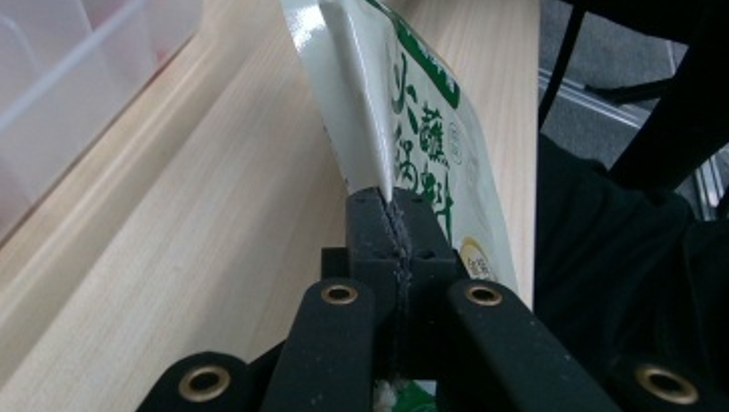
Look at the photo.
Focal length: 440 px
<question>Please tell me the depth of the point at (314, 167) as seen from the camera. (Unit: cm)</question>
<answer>19.7 cm</answer>
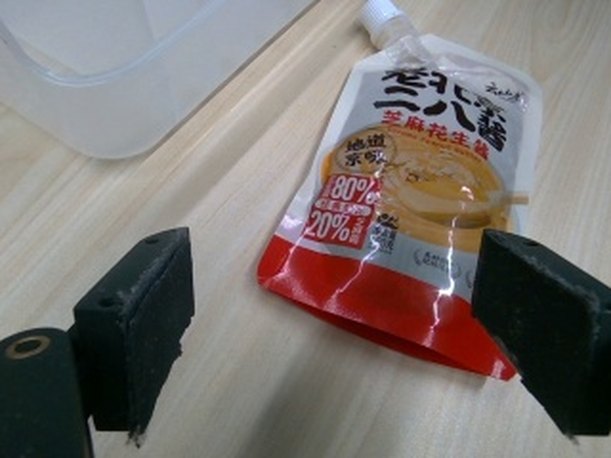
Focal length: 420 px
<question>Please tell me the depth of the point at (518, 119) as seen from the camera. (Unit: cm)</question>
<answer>19.5 cm</answer>
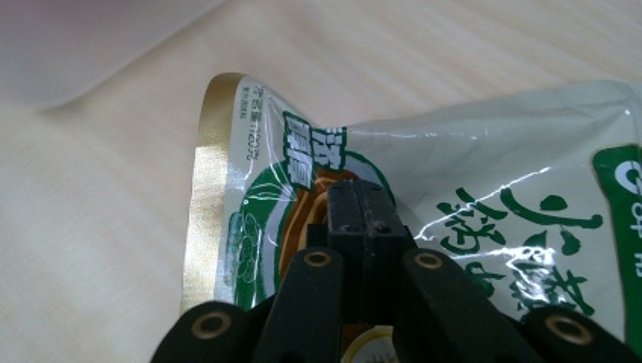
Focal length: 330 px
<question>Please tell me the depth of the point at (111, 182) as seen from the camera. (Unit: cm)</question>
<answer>11.6 cm</answer>
